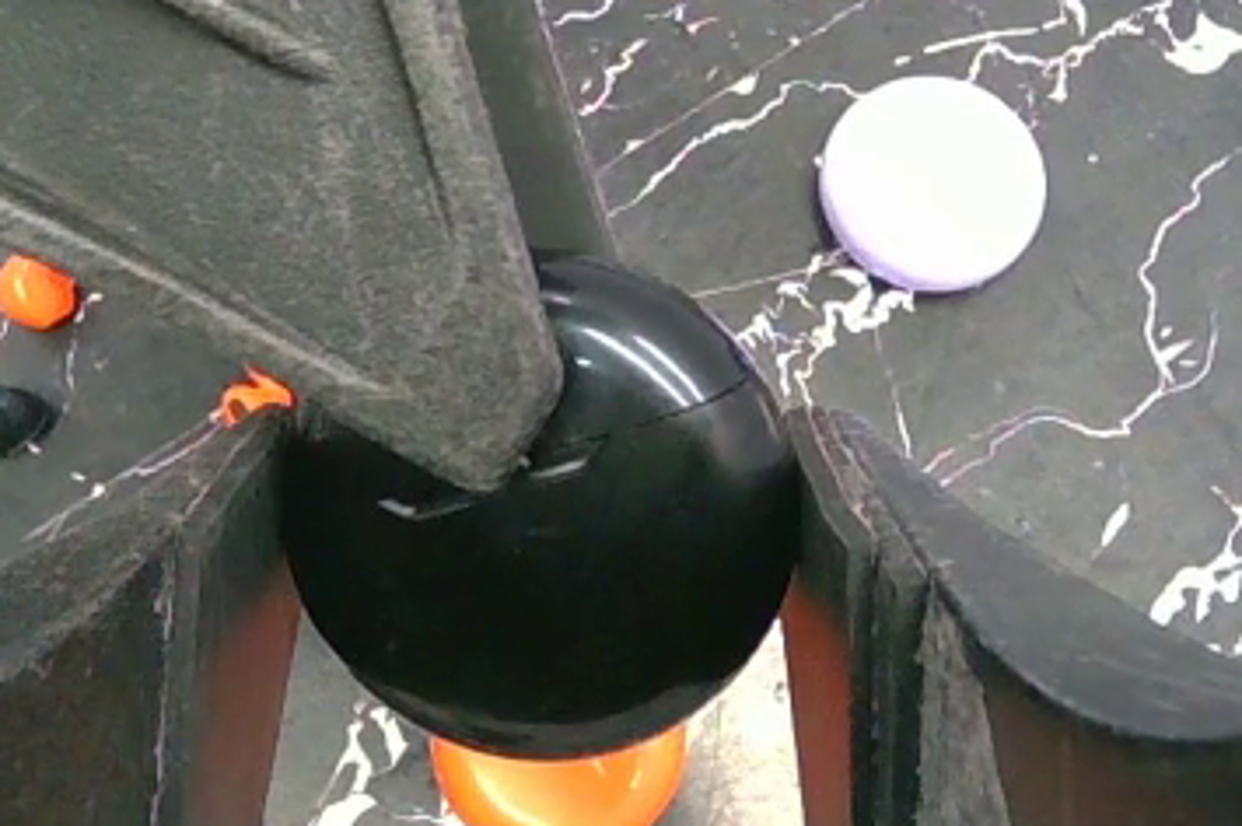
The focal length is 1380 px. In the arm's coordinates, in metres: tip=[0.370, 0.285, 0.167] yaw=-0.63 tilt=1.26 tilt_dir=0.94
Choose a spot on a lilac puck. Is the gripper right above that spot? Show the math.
Lilac puck: at (928, 183)
Going straight down, the gripper lands at: (550, 430)
Error right in the picture: about 0.078 m
Error up in the picture: about 0.089 m
Picture right, in the arm's axes = (cos(yaw), sin(yaw)) = (cos(-0.63), sin(-0.63)) = (0.808, -0.589)
Picture up, in the arm's axes = (-sin(yaw), cos(yaw)) = (0.589, 0.808)
Move = error right * picture right + error up * picture up = 0.078 * (0.808, -0.589) + 0.089 * (0.589, 0.808) = (0.115, 0.026) m
Goal = tip + move = (0.370, 0.285) + (0.115, 0.026) = (0.485, 0.311) m
Length of the move = sqrt(0.115^2 + 0.026^2) = 0.118 m
Lined up (within 0.02 m)? 0.118 >= 0.02, so no
